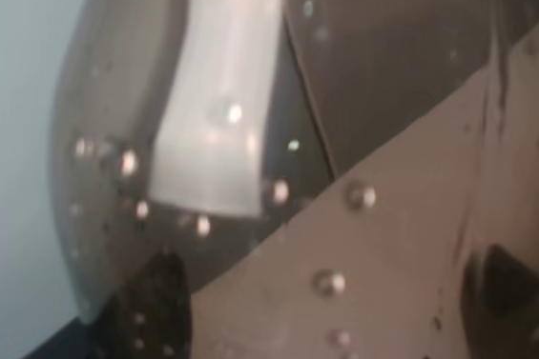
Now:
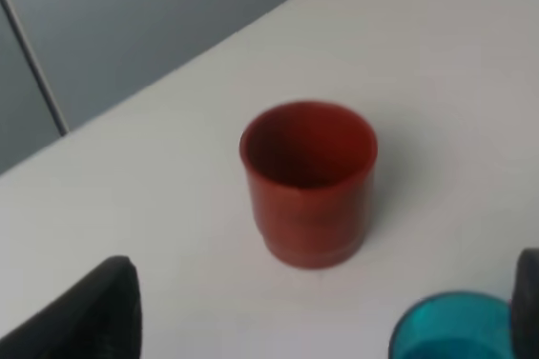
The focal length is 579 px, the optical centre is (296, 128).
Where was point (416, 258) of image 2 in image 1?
out of view
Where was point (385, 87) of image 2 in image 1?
out of view
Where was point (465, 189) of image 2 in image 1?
out of view
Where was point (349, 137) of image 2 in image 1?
out of view
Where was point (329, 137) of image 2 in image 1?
out of view
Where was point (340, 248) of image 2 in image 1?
out of view
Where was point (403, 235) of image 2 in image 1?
out of view
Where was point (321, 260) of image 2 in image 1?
out of view
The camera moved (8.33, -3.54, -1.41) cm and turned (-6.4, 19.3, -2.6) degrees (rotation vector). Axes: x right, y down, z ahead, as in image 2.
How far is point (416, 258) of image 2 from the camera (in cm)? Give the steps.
Same point in image 1: out of view, so can't triangulate
Depth by eye ≈ 38.7 cm
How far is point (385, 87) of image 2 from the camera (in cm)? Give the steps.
Same point in image 1: out of view, so can't triangulate
Depth by eye ≈ 52.7 cm
